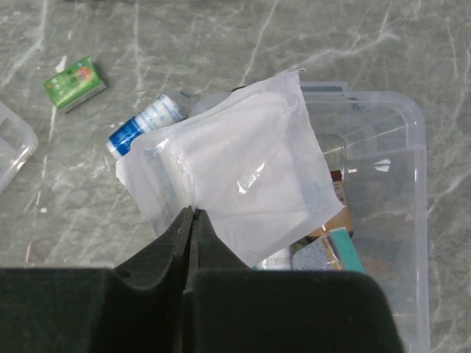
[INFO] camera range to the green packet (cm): 34.0
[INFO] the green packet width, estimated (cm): 3.8
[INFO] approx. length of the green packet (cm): 5.6
